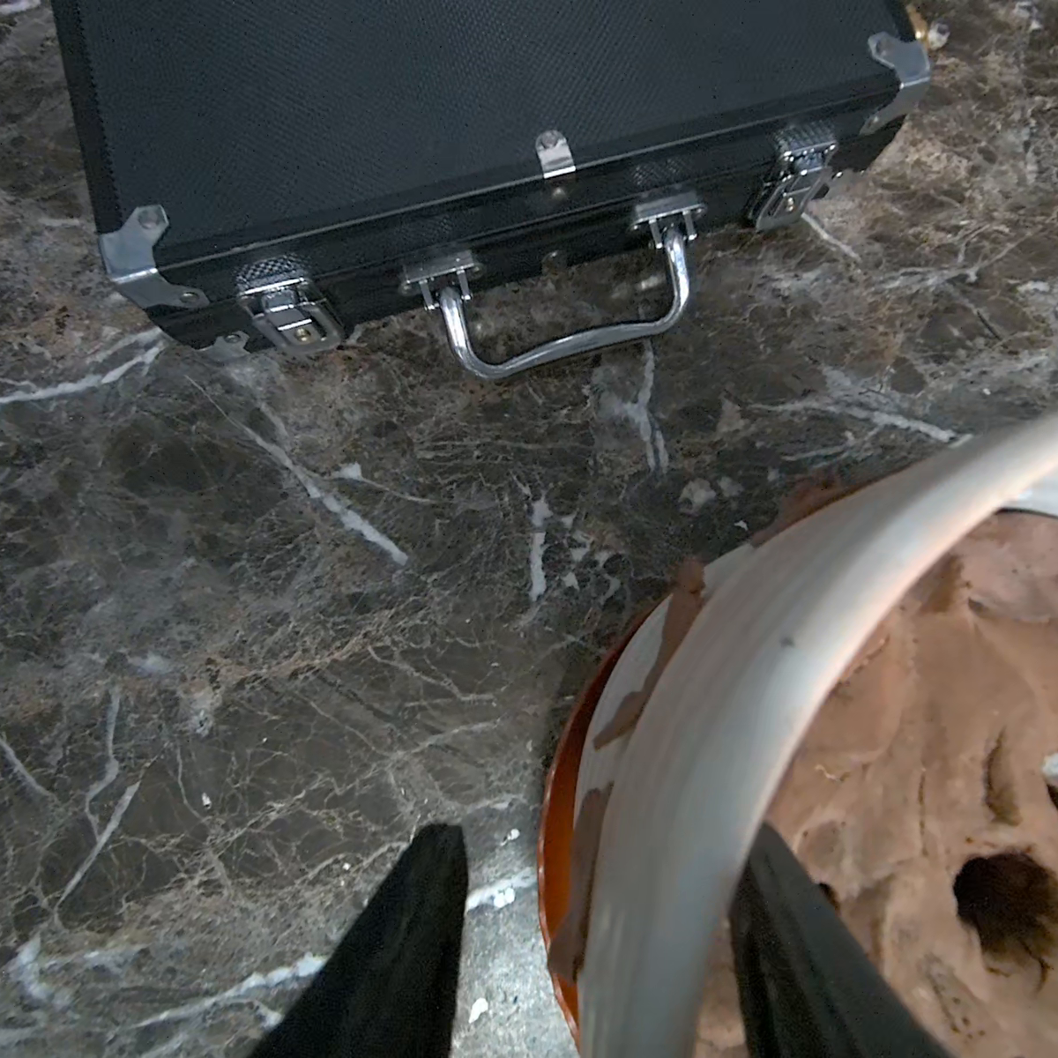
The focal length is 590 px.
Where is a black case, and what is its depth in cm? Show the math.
Pixel: (312, 148)
Opposite edges: (87, 173), (838, 173)
Size in pixels = 838 − 87 = 751 px
Real size ≈ 26.7 cm
Distance = focal length × real size / size in pixels = 590 × 26.7 / 751 = 21.0 cm
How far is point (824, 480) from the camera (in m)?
0.256
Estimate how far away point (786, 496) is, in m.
0.254
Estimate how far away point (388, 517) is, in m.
0.240
